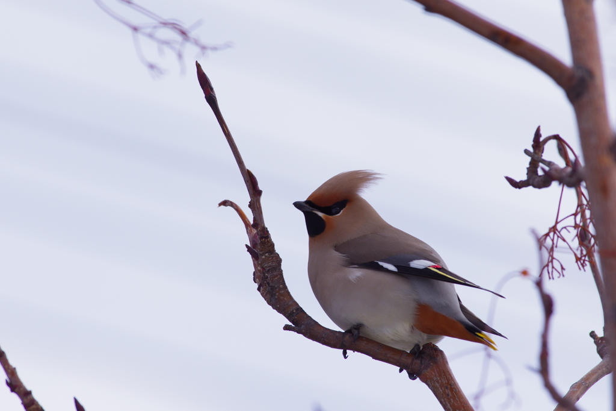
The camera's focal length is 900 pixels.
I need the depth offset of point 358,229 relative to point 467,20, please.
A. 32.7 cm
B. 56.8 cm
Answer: A
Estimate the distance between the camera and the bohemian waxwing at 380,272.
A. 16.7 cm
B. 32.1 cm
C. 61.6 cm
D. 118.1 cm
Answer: C
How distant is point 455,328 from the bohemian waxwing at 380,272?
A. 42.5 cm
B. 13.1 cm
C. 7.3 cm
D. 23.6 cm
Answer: C
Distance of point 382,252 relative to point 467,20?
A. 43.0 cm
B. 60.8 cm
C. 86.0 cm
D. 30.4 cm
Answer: D
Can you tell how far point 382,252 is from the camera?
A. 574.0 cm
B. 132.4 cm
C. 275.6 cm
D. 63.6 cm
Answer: D
